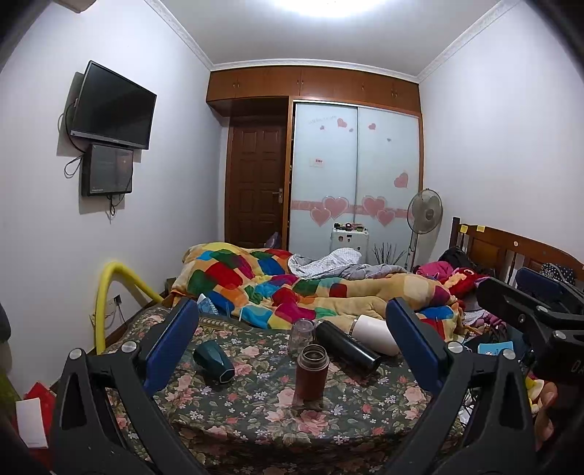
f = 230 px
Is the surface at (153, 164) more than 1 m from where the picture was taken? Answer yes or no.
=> Yes.
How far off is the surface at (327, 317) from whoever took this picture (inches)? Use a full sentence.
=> The camera is separated from the surface at (327, 317) by 32.7 in.
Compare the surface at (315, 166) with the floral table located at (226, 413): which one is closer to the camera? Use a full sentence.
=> Of the two, the surface at (315, 166) and the floral table located at (226, 413), the one nearest the camera is the floral table located at (226, 413).
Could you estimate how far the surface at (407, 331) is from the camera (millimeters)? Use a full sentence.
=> In this image, the depth of the surface at (407, 331) is roughly 89 mm.
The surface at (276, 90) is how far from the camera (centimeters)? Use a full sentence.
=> The surface at (276, 90) is at a depth of 219.4 cm.
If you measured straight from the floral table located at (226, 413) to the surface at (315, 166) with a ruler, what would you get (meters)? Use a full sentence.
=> The actual distance between the floral table located at (226, 413) and the surface at (315, 166) is close to 2.349 m.
